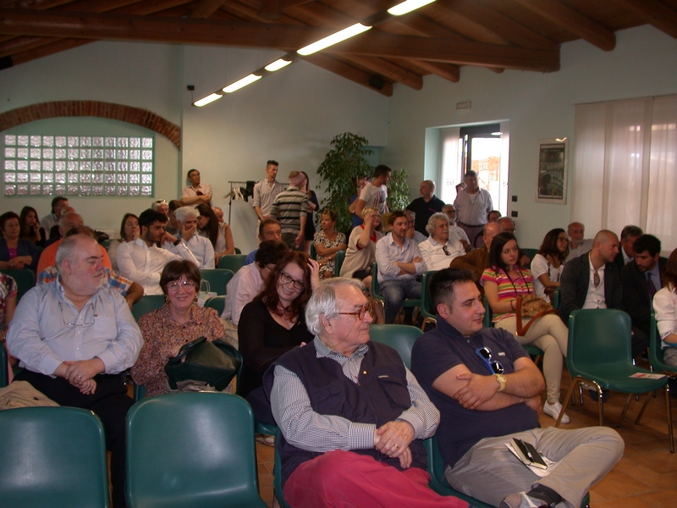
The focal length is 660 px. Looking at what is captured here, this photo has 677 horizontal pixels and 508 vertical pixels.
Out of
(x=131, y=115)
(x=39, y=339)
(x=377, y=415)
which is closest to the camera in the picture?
(x=377, y=415)

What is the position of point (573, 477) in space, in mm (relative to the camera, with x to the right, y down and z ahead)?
(831, 789, 2328)

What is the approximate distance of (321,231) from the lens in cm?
743

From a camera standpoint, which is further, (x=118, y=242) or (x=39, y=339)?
(x=118, y=242)

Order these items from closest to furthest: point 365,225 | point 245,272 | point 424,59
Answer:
point 245,272, point 365,225, point 424,59

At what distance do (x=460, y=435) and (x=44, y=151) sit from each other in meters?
10.1

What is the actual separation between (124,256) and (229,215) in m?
6.38

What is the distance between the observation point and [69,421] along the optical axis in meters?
2.20

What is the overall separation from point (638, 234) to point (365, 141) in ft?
21.0

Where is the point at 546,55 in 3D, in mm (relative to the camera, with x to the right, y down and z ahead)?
(2603, -2486, 8242)

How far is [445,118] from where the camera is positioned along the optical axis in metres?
10.6

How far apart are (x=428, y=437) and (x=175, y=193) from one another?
9891mm

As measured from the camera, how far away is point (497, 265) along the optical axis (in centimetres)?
484

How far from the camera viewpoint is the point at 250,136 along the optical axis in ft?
38.1

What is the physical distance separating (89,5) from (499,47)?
5.31 meters

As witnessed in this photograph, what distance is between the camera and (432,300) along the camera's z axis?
300cm

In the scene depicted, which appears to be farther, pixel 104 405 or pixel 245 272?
pixel 245 272

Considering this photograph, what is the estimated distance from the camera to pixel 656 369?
4.43 m

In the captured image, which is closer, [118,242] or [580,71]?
[118,242]

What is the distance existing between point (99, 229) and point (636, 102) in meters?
8.45

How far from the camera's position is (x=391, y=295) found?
636 cm

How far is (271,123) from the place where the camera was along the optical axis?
462 inches

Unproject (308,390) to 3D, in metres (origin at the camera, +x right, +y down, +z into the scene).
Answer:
(-0.11, 0.49, 2.36)
